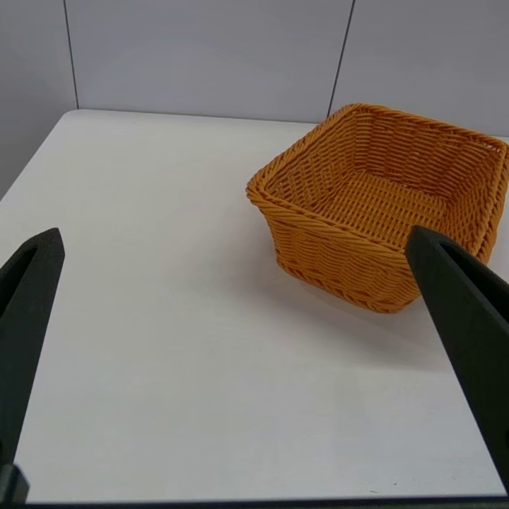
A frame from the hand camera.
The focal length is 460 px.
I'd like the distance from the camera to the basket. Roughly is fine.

About 549 mm from the camera.

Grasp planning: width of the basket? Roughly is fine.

It's about 209 mm across.

